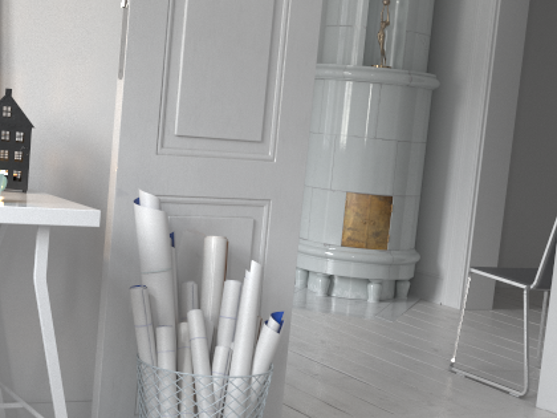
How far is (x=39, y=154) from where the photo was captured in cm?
322

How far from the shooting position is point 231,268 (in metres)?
3.45

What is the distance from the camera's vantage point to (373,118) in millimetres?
6705

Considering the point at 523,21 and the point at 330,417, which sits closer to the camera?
the point at 330,417

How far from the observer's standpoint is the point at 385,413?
4.22 metres

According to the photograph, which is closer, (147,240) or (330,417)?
(147,240)

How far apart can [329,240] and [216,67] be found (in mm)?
3556

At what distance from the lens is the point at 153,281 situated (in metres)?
3.13

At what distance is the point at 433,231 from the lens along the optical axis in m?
7.15

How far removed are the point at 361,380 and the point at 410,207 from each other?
2.32m

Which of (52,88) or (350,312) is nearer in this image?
(52,88)

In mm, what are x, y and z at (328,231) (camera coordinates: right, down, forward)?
(287, 132, 6809)

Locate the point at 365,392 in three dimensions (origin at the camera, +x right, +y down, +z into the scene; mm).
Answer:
(336, 708, 4523)

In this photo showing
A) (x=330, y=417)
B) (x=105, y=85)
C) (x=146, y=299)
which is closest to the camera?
(x=146, y=299)

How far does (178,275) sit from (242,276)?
0.23 metres

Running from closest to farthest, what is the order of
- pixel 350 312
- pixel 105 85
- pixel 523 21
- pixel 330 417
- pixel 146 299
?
pixel 146 299
pixel 105 85
pixel 330 417
pixel 350 312
pixel 523 21

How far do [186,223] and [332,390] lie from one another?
141cm

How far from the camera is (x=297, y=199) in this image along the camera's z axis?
358 cm

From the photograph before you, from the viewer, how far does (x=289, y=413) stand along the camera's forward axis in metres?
4.08

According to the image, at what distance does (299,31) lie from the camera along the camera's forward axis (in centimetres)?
350

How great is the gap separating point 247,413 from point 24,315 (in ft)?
2.22

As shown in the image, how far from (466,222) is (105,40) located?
13.0ft

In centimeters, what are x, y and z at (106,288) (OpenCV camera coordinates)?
(-47, 22, 319)
